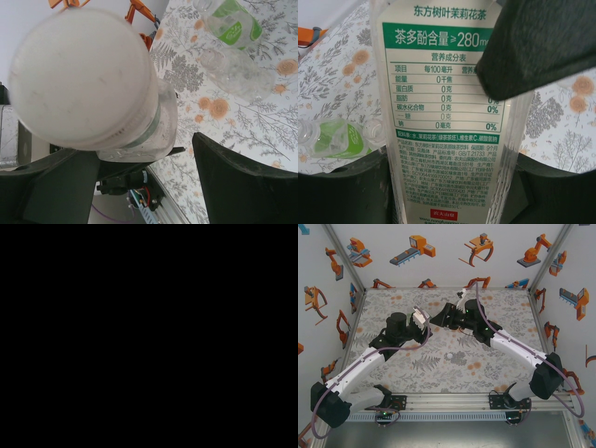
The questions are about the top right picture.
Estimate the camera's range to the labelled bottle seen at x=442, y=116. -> Approximately 6.5 cm.
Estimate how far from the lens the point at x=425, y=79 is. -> Approximately 6.2 cm.
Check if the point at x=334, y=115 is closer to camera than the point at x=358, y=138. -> No.
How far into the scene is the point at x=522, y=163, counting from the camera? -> Approximately 8.2 cm.
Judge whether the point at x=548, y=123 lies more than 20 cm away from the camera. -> Yes.
